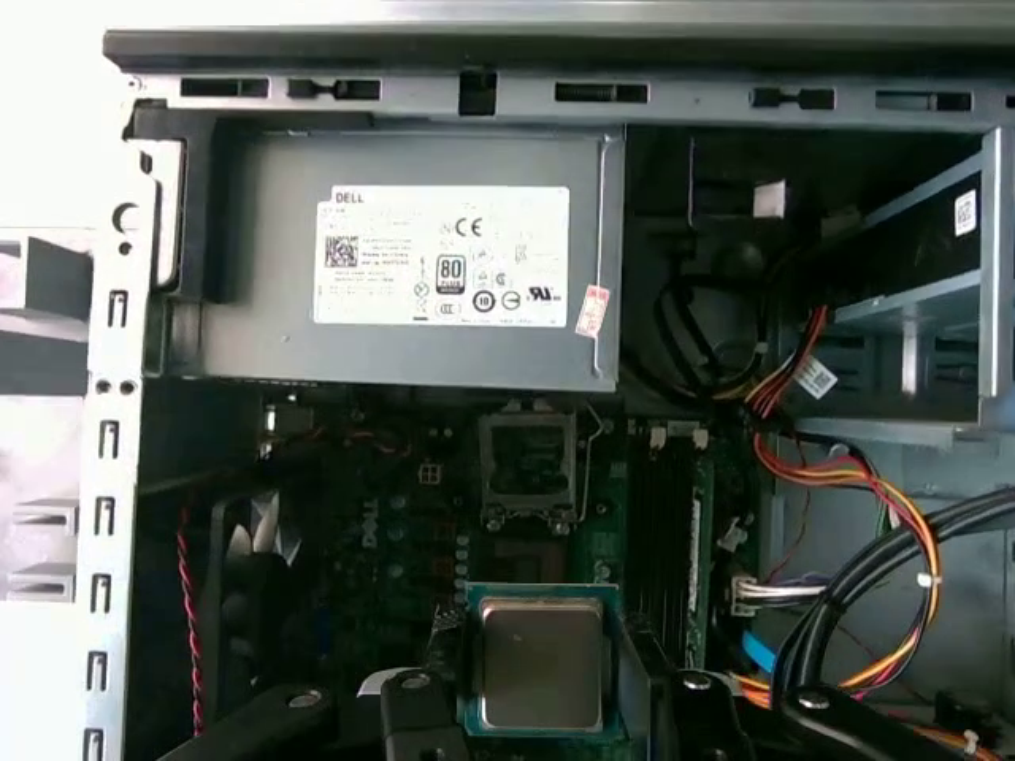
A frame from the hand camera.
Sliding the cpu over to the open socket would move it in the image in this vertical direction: up.
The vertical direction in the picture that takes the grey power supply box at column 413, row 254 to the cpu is down.
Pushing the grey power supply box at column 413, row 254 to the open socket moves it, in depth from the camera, farther
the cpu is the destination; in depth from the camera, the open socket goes closer
